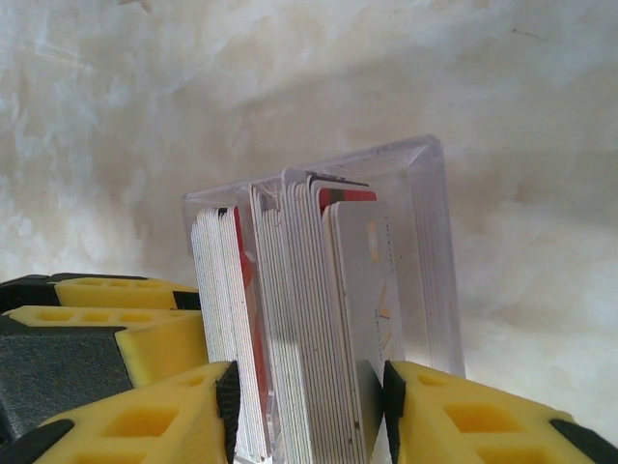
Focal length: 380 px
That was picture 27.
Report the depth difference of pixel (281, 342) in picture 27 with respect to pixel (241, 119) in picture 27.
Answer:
-0.08 meters
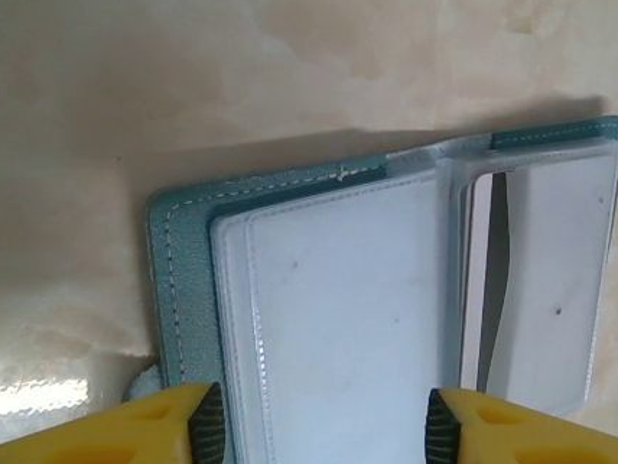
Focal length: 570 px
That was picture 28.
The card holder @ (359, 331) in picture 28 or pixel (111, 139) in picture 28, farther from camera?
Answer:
the card holder @ (359, 331) in picture 28
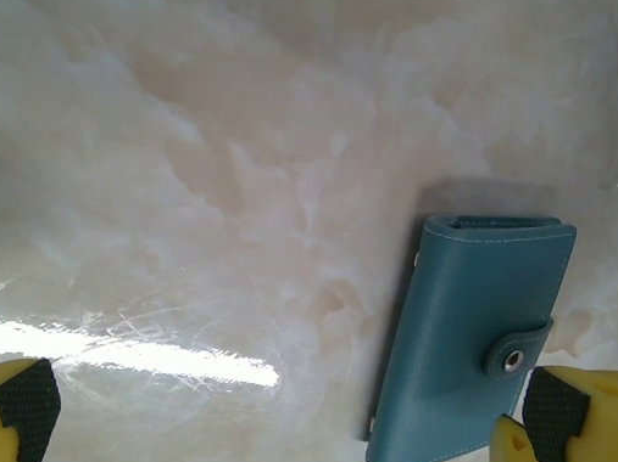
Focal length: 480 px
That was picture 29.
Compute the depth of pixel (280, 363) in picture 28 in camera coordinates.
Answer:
0.13 meters
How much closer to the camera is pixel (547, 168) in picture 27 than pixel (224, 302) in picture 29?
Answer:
0.02 meters
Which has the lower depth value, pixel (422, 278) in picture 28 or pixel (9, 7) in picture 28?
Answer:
pixel (9, 7) in picture 28
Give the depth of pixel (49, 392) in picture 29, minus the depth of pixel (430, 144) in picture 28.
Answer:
-0.06 meters
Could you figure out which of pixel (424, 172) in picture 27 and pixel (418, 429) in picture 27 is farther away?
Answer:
pixel (424, 172) in picture 27
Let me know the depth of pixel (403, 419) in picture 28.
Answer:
0.16 meters
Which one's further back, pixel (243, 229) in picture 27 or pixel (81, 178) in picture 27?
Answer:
pixel (81, 178) in picture 27
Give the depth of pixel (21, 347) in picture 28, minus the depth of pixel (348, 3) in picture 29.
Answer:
-0.02 meters
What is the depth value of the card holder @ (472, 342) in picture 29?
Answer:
0.18 meters
